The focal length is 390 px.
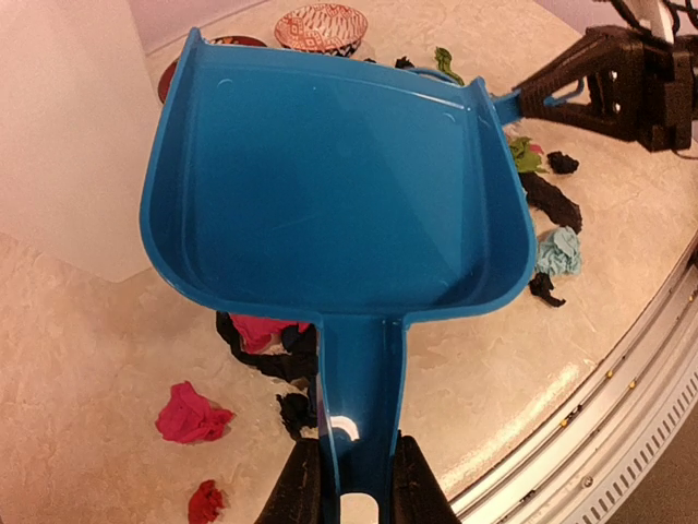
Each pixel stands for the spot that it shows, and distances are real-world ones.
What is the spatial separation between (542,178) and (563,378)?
0.214 meters

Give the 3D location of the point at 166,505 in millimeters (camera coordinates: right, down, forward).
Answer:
(-163, 216, 268)

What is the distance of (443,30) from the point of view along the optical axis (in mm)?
502

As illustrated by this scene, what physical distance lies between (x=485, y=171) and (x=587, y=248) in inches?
11.94

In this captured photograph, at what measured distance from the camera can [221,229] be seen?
0.112m

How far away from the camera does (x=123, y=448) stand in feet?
0.944

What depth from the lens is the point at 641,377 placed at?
0.990 feet

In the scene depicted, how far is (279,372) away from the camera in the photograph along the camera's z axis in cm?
29.6

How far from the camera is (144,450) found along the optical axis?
288 millimetres

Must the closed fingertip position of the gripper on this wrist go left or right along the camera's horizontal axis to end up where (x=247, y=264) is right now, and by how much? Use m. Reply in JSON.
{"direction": "left", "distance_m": 0.032}

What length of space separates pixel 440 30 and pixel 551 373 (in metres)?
0.496

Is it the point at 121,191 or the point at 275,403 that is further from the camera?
the point at 275,403

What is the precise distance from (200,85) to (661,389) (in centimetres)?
45.8

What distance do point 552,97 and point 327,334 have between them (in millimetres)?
208

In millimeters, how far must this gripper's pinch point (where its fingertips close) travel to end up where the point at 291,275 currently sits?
54

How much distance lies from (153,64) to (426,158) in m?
0.550

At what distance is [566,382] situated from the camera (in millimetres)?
307

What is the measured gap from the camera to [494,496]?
27.1cm

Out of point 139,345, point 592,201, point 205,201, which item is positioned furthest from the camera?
point 592,201

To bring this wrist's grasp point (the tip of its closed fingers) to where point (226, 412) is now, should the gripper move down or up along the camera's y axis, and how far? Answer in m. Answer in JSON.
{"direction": "down", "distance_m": 0.074}

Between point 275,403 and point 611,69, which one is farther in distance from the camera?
point 275,403

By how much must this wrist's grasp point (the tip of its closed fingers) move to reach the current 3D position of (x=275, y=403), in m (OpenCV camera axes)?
(-0.064, 0.068, 0.213)

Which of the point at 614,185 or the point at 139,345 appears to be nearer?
the point at 139,345

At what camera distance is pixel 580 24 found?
562 millimetres

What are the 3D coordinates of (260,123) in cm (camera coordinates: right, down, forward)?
(-3.1, -4.8, 12.6)

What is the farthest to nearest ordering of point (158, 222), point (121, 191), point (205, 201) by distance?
point (121, 191)
point (205, 201)
point (158, 222)

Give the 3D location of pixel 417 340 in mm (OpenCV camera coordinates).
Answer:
(58, 67, 326)
